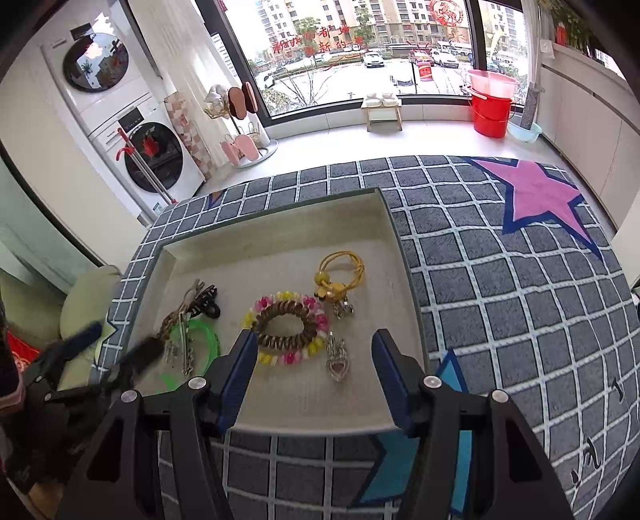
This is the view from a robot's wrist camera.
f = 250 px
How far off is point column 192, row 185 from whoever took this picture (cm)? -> 156.4
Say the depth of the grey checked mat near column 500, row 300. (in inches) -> 6.4
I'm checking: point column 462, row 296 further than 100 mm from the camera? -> yes
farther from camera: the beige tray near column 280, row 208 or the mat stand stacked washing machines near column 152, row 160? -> mat stand stacked washing machines
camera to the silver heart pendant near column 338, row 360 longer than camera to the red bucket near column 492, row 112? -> no
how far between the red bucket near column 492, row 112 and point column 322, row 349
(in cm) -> 177.5
